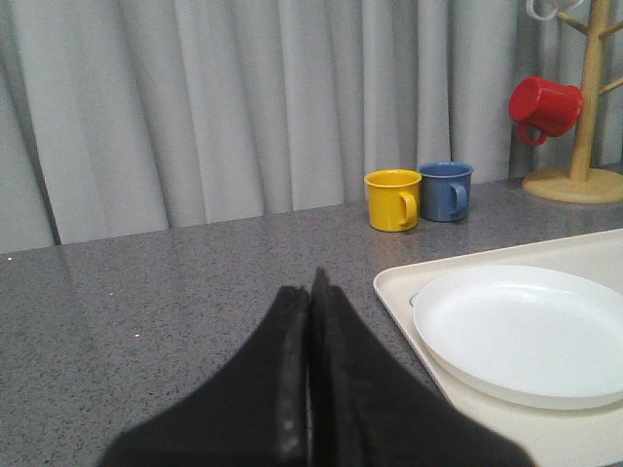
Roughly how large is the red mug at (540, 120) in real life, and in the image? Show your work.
Actual span: about 9.7 cm
Edges: (535, 144), (551, 81)
Span in the image = sqrt((551 - 535)^2 + (144 - 81)^2) = 65 px
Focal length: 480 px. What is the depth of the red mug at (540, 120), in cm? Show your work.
Distance from the camera = focal length * actual span / span in the image = 480 * 9.7 / 65 = 71.6 cm
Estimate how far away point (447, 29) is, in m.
0.744
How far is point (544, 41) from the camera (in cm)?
75.8
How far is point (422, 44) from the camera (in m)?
0.734
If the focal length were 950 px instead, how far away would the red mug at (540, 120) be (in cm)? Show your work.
Distance from the camera = focal length * actual span / span in the image = 950 * 9.7 / 65 = 141.8 cm
